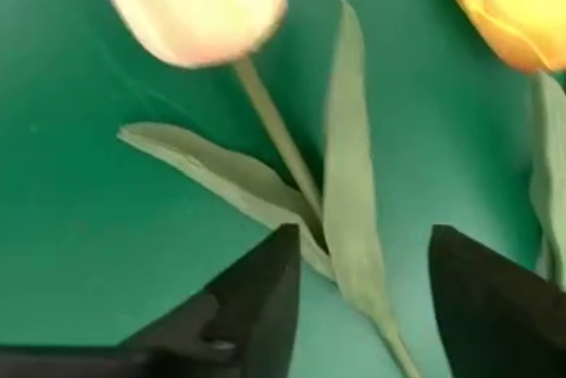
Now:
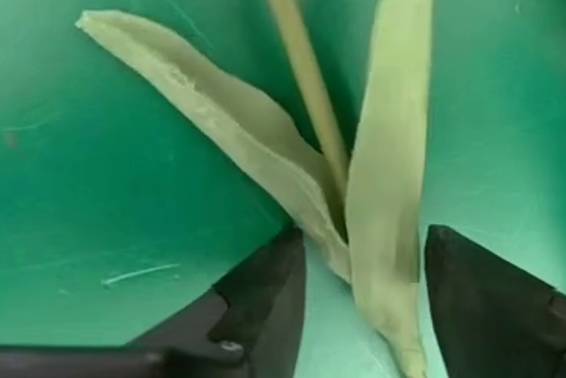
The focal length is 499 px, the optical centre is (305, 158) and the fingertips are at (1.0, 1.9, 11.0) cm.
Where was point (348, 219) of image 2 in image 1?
[327, 239]
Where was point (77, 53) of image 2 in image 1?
[117, 152]
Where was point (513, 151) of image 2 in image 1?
[443, 149]
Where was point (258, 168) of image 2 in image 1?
[258, 213]
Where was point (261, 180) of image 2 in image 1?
[260, 219]
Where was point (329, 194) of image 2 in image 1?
[310, 223]
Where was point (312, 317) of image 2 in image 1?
[308, 305]
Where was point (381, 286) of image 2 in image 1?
[358, 281]
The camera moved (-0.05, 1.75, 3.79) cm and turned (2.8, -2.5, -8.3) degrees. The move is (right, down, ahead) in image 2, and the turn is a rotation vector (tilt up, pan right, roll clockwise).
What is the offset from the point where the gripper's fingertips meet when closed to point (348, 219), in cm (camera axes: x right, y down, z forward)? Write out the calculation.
In image 1: (327, 239)
Lens distortion: small
With the camera's turn undone = (327, 239) rotated by (-2.8, 2.5, 8.3) degrees = (335, 268)
Shift in y = 268 - 219 = 49 px
Pixels from centre = 268 - 158 = 110 px
Depth = (focal length × move down - pixels from centre × move ahead) / shift = (499 × 1.75 - 110 × 3.79) / 49 = (873.25 - 416.9) / 49 = 456.35 / 49 = 9.3 cm
Right of the camera = (x - centre x) × depth / focal length = (348 - 305) × 9.3 / 499 = 0.8 cm
Down from the camera = (y - centre y) × depth / focal length = (219 - 158) × 9.3 / 499 = 1.1 cm
From the fingertips = (right, down, depth) - fingertips = (0.8, 1.1, 9.3) - (1.0, 1.9, 11.0) = (-0.2, -0.8, -1.7) cm
Is that point where the fingertips would close? maybe
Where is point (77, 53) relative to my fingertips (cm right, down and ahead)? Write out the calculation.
In image 1: (117, 152)
Lens distortion: small
With the camera's turn undone = (117, 152) rotated by (-2.8, 2.5, 8.3) degrees = (143, 151)
Shift in y = 151 - 53 = 98 px
Pixels from centre = 151 - 158 = -7 px
Depth = (focal length × move down - pixels from centre × move ahead) / shift = (499 × 1.75 - (-7) × 3.79) / 98 = (873.25 - (-26.53)) / 98 = 899.78 / 98 = 9.2 cm
Right of the camera = (x - centre x) × depth / focal length = (77 - 305) × 9.2 / 499 = -4.2 cm
Down from the camera = (y - centre y) × depth / focal length = (53 - 158) × 9.2 / 499 = -1.9 cm
From the fingertips = (right, down, depth) - fingertips = (-4.2, -1.9, 9.2) - (1.0, 1.9, 11.0) = (-5.2, -3.8, -1.8) cm
Is that point where the fingertips would close? no
